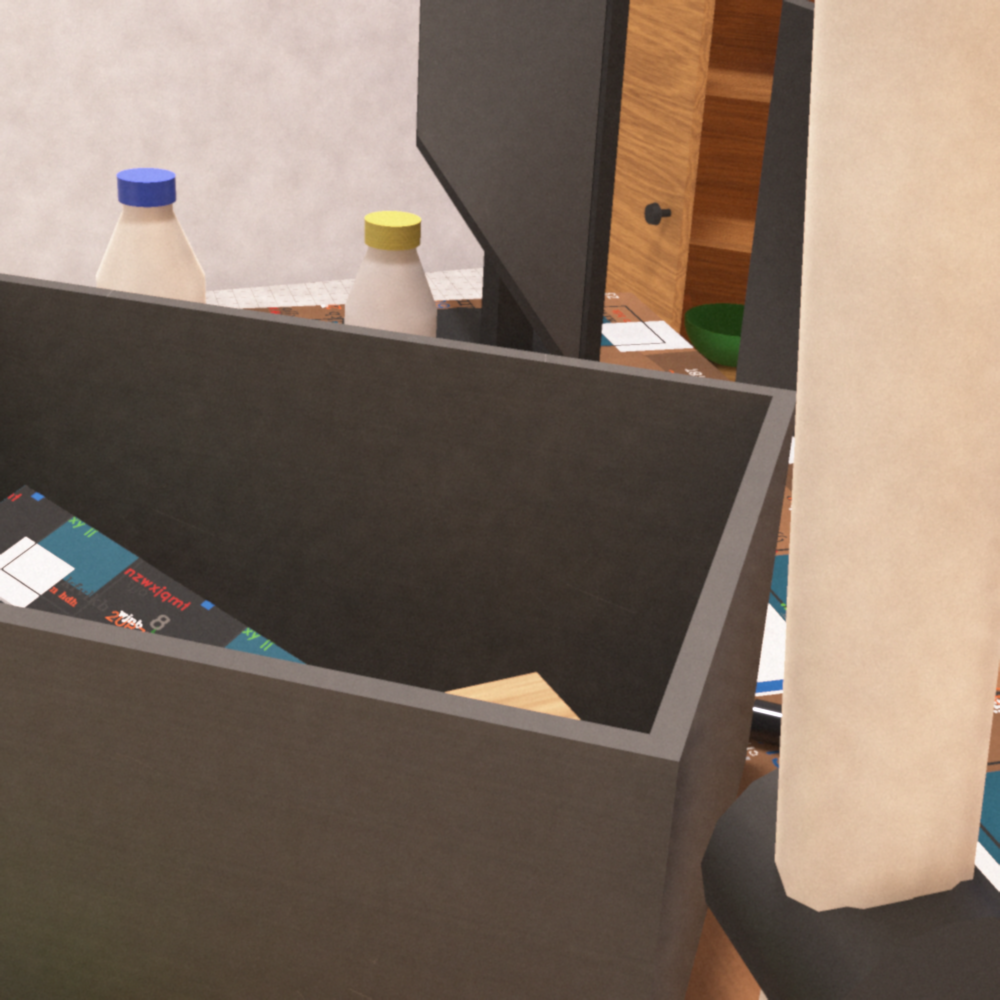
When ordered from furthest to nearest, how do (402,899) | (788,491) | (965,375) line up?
(788,491) → (402,899) → (965,375)

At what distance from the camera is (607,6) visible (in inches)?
28.09

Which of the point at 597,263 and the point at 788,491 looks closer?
the point at 597,263

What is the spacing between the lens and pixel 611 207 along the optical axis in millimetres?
747

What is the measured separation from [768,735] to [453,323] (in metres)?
0.534

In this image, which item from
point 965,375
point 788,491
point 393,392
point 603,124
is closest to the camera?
point 965,375

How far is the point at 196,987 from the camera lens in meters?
0.450

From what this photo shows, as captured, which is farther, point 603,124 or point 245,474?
point 603,124

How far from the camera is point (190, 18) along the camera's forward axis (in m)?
2.884

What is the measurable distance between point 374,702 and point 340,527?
0.941ft

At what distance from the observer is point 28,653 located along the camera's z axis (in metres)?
0.417

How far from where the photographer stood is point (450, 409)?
635 millimetres

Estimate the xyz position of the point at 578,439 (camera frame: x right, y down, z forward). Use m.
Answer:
(0.031, -0.024, 0.624)

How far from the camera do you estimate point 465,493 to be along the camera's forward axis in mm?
649

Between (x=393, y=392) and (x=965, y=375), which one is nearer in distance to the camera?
(x=965, y=375)

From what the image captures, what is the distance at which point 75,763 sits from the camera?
0.428m

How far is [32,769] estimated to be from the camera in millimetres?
434

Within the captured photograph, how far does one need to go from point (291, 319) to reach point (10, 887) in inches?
10.73

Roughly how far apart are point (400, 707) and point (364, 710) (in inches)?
0.39

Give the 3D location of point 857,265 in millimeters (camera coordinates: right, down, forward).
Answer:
(60, -39, 260)

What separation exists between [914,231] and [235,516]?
0.474 m

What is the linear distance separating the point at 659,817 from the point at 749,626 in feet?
0.572

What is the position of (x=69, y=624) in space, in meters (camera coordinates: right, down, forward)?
(-0.115, 0.033, 0.415)
